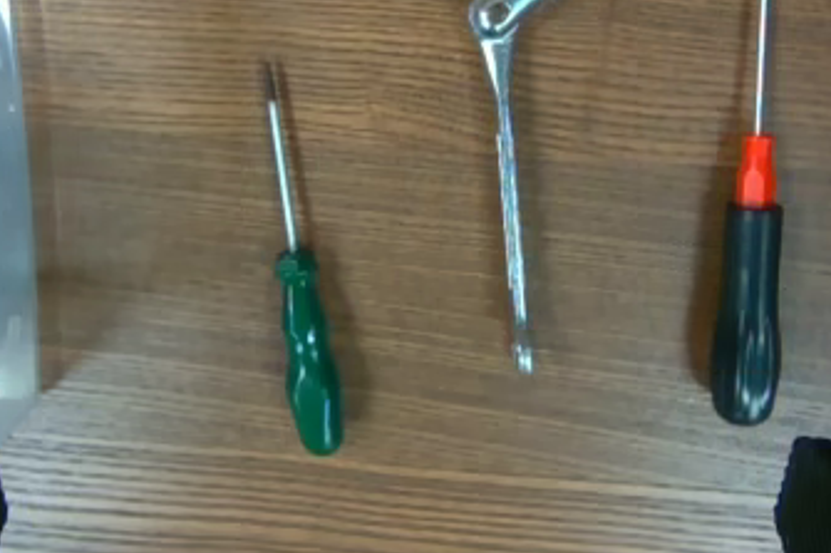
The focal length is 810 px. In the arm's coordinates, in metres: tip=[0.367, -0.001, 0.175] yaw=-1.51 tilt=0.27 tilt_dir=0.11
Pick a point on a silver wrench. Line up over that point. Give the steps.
Silver wrench: at (502, 6)
Going straight down, the gripper lands at: (402, 191)
Error right in the picture ≈ 0.032 m
Error up in the picture ≈ 0.062 m
Picture right, in the arm's axes = (cos(yaw), sin(yaw)) = (cos(-1.51), sin(-1.51)) = (0.061, -0.998)
Picture up, in the arm's axes = (-sin(yaw), cos(yaw)) = (0.998, 0.061)
Move = error right × picture right + error up × picture up = 0.032 × (0.061, -0.998) + 0.062 × (0.998, 0.061) = (0.064, -0.028) m
Goal = tip + move = (0.367, -0.001) + (0.064, -0.028) = (0.431, -0.029) m
Length of the move = √(0.064² + (-0.028)²) = 0.070 m
Lined up to begin with (within 0.02 m)? 0.070 ≥ 0.02, so no
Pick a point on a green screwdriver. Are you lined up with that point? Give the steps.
Green screwdriver: at (313, 375)
Going straight down, the gripper lands at: (402, 191)
Error right in the picture ≈ -0.030 m
Error up in the picture ≈ -0.062 m
Picture right, in the arm's axes = (cos(yaw), sin(yaw)) = (cos(-1.51), sin(-1.51)) = (0.061, -0.998)
Picture up, in the arm's axes = (-sin(yaw), cos(yaw)) = (0.998, 0.061)
Move = error right × picture right + error up × picture up = -0.030 × (0.061, -0.998) + (-0.062) × (0.998, 0.061) = (-0.064, 0.026) m
Goal = tip + move = (0.367, -0.001) + (-0.064, 0.026) = (0.303, 0.025) m
Length of the move = √((-0.064)² + 0.026²) = 0.069 m
Lined up (within 0.02 m)? 0.069 ≥ 0.02, so no
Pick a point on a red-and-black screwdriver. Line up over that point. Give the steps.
Red-and-black screwdriver: at (742, 370)
Going straight down, the gripper lands at: (402, 191)
Error right in the picture ≈ 0.114 m
Error up in the picture ≈ -0.057 m
Picture right, in the arm's axes = (cos(yaw), sin(yaw)) = (cos(-1.51), sin(-1.51)) = (0.061, -0.998)
Picture up, in the arm's axes = (-sin(yaw), cos(yaw)) = (0.998, 0.061)
Move = error right × picture right + error up × picture up = 0.114 × (0.061, -0.998) + (-0.057) × (0.998, 0.061) = (-0.050, -0.117) m
Goal = tip + move = (0.367, -0.001) + (-0.050, -0.117) = (0.317, -0.118) m
Length of the move = √((-0.050)² + (-0.117)²) = 0.127 m
Lined up to begin with (within 0.02 m)? 0.127 ≥ 0.02, so no
